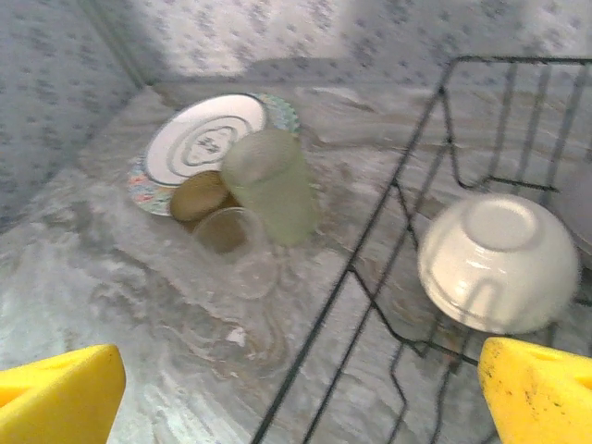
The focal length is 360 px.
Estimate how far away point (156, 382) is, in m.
0.357
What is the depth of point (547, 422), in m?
0.070
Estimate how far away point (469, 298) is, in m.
0.258
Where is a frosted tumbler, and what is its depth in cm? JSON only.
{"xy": [264, 166], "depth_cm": 33.1}
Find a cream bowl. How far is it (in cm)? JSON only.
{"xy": [498, 264], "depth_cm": 24.3}
